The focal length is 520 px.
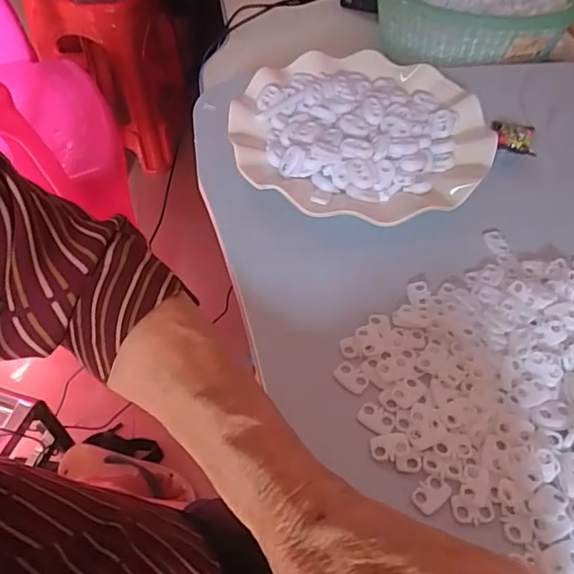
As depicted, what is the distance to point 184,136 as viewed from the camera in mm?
1463

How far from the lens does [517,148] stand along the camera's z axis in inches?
14.53

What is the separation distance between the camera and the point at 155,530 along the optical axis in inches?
16.18

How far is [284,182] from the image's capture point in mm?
329

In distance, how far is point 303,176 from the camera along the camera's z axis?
34.1 centimetres

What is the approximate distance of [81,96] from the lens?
1093 mm

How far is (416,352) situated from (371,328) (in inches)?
1.06

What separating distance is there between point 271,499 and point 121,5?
51.03 inches

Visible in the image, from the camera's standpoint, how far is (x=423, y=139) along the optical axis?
35.5 centimetres

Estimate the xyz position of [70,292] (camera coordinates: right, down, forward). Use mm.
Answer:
(-107, 3, 255)

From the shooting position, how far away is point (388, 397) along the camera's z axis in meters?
0.262

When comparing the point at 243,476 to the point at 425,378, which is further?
the point at 425,378

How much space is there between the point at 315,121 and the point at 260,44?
1.249 ft

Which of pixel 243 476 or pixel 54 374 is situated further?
pixel 54 374

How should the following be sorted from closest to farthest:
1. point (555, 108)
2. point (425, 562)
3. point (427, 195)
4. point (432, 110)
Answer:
point (425, 562) < point (427, 195) < point (432, 110) < point (555, 108)

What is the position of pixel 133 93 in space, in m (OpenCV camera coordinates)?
(-0.444, -0.558, 1.502)

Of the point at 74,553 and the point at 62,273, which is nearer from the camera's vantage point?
the point at 62,273

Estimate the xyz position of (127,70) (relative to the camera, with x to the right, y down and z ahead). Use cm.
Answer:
(-45.2, -61.4, 147.0)

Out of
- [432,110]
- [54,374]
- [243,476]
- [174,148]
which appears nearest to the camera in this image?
[243,476]

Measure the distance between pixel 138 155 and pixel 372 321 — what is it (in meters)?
1.395

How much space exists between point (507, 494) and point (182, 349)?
161 millimetres

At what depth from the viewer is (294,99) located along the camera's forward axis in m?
0.384

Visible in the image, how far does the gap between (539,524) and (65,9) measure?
1.511m
